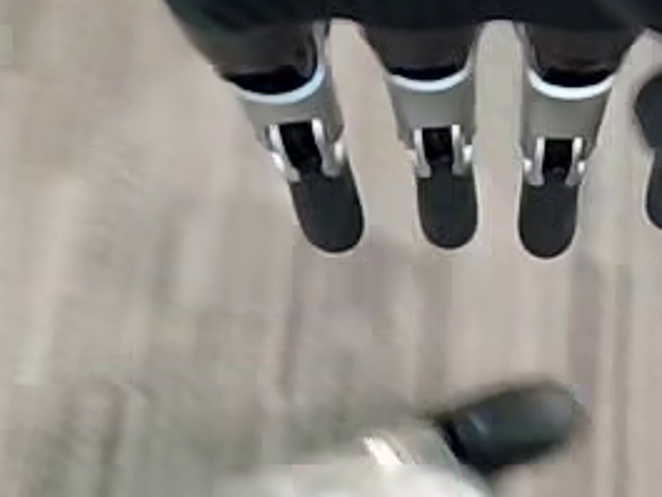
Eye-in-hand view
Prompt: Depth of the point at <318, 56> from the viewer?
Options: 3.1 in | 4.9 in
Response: 4.9 in

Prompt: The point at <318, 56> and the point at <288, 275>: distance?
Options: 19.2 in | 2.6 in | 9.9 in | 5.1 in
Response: 19.2 in

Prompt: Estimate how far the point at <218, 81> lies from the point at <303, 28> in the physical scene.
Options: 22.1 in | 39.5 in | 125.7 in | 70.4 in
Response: 22.1 in

